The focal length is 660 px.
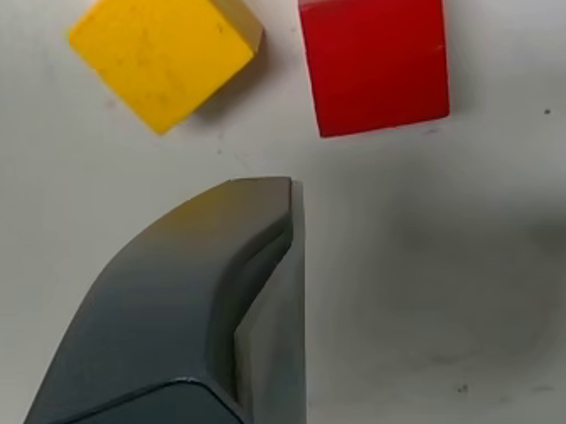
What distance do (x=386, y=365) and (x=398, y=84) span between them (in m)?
0.14

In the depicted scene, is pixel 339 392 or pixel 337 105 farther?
pixel 339 392

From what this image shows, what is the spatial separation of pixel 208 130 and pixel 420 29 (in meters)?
0.09

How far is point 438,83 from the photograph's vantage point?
0.647 feet

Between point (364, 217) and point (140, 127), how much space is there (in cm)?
9.1

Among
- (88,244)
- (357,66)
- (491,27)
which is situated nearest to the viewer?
(357,66)

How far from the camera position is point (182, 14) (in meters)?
0.19

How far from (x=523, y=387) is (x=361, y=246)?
107 millimetres

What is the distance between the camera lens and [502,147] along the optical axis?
0.802ft

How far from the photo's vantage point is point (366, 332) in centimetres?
28.2

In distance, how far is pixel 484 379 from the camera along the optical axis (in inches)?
11.50

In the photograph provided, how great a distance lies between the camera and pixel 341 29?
18.9cm

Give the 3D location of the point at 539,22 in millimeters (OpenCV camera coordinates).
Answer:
(86, -63, 226)

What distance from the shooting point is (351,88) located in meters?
0.20

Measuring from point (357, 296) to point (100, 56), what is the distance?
140 millimetres

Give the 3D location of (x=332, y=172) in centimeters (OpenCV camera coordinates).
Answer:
(1.9, -1.5, 24.9)

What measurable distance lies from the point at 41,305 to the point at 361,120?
16.2 cm

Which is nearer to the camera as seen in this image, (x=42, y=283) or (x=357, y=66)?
(x=357, y=66)

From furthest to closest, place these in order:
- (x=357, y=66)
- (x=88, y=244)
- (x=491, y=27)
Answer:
(x=88, y=244) > (x=491, y=27) > (x=357, y=66)

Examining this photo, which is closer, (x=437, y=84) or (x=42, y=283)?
(x=437, y=84)

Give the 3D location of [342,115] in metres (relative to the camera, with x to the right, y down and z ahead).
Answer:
(0.018, -0.029, 0.201)

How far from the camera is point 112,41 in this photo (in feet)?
0.64

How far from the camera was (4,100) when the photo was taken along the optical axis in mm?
239
